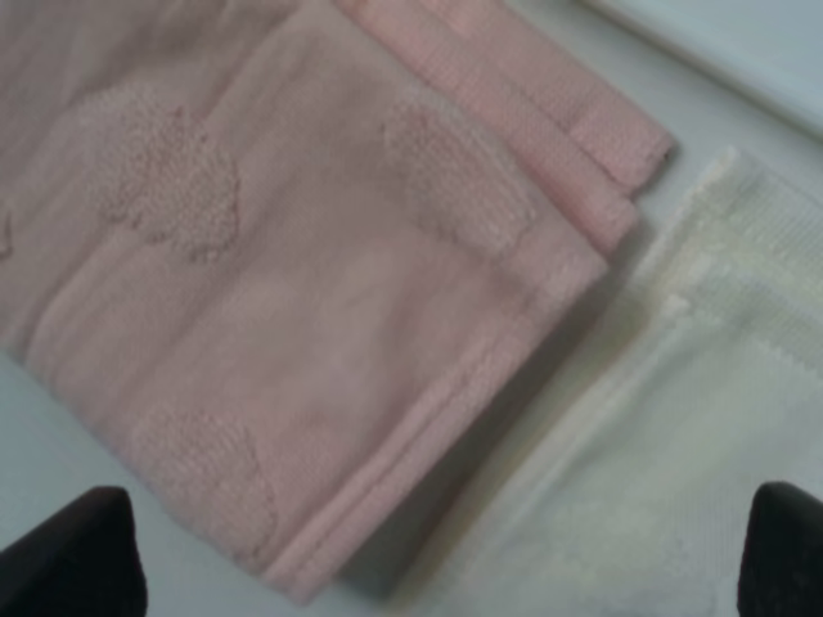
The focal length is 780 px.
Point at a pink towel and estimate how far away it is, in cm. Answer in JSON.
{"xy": [280, 270], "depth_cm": 16.7}
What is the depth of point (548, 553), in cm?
17.2
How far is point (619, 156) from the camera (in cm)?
16.3
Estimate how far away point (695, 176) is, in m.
0.163
